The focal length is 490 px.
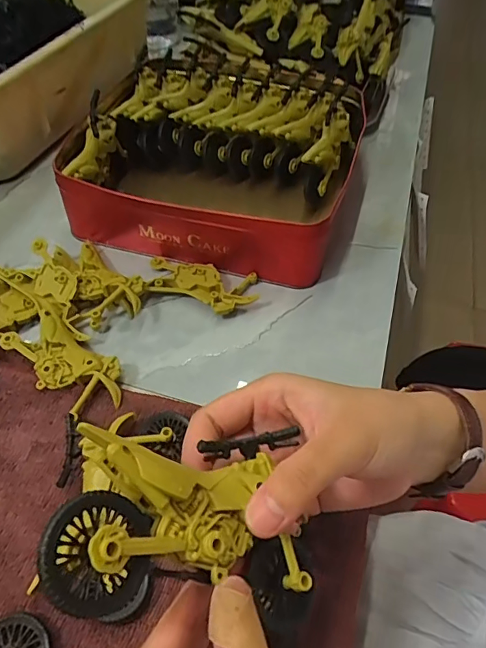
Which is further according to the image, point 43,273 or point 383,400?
point 43,273

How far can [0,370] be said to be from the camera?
34.5cm

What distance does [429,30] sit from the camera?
0.74 meters

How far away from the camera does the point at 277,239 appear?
37.8cm

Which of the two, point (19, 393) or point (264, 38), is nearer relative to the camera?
point (19, 393)

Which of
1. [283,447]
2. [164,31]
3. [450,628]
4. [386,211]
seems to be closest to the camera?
[283,447]

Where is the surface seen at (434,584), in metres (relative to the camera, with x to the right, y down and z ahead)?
(0.134, 0.182, 0.345)

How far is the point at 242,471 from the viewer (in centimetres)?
20.9

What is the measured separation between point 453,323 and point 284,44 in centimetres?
117.3

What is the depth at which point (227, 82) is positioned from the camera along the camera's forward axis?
494 millimetres

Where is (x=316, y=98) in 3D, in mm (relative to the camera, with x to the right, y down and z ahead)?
(71, -220, 481)

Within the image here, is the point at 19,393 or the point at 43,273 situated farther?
the point at 43,273

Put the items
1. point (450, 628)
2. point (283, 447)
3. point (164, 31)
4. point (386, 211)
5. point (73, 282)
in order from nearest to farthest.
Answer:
point (283, 447) → point (450, 628) → point (73, 282) → point (386, 211) → point (164, 31)

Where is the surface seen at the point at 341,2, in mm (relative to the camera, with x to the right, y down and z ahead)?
(110, -359, 551)

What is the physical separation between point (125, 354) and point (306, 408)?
0.601 feet

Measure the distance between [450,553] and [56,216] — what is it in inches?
17.29

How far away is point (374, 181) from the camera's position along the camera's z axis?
20.26 inches

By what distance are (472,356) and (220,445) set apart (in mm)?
583

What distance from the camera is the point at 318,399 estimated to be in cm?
23.1

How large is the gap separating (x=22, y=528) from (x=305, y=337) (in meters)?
0.23

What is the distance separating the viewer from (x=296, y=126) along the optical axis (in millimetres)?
465

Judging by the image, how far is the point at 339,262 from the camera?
432 mm

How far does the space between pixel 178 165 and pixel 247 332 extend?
210 mm
